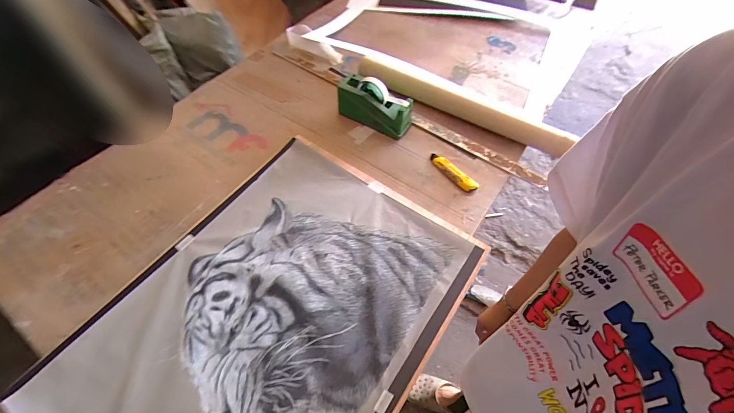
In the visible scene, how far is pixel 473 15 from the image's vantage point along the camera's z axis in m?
1.310

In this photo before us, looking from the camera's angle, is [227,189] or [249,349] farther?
[227,189]

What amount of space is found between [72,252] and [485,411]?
87.1 centimetres

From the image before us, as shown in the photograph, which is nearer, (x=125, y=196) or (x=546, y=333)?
(x=546, y=333)

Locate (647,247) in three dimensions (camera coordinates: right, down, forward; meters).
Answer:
(0.205, 0.030, 0.244)

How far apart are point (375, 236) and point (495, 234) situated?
3.602 ft

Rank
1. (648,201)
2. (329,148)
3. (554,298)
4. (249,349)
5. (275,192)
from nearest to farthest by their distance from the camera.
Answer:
(648,201), (554,298), (249,349), (275,192), (329,148)

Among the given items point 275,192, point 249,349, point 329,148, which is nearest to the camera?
point 249,349

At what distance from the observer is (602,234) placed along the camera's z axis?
280 millimetres

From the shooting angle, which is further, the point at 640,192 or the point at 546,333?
the point at 546,333

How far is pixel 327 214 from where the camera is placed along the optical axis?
2.533 feet

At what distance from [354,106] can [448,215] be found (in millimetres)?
389

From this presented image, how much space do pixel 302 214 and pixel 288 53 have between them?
63.6 centimetres

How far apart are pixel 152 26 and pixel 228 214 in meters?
1.101

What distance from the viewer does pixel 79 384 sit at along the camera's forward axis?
57.7 centimetres

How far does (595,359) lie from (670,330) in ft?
0.338

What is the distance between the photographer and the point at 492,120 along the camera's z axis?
3.029ft

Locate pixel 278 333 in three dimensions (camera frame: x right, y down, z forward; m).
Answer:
(-0.167, 0.238, 0.633)

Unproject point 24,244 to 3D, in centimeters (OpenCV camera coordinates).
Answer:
(-75.4, 8.4, 74.0)

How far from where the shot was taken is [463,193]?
2.659 ft

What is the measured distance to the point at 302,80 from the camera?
1045 millimetres

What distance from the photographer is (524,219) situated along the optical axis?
1.695 meters

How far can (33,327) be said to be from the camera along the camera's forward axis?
25.23 inches
